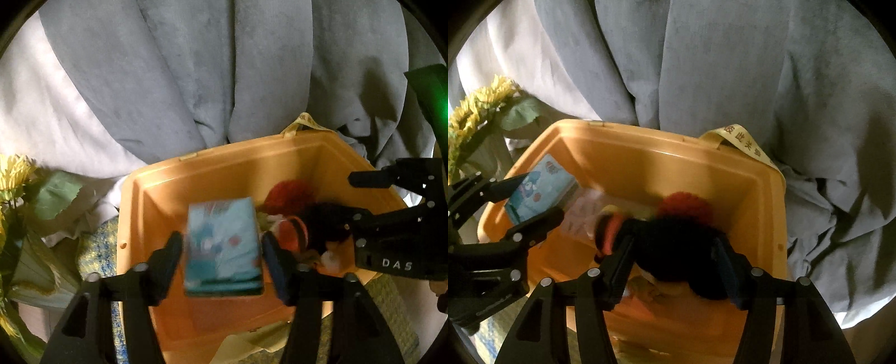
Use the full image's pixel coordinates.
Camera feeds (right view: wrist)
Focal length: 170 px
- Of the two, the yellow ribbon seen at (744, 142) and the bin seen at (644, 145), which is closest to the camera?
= yellow ribbon
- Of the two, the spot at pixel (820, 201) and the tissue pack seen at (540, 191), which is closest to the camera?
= tissue pack seen at (540, 191)
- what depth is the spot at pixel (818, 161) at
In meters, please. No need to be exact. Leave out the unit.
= 0.16
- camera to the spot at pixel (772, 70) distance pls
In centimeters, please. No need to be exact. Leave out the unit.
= 10
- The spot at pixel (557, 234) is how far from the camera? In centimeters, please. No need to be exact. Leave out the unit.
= 22
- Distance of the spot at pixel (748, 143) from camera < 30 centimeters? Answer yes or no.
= yes
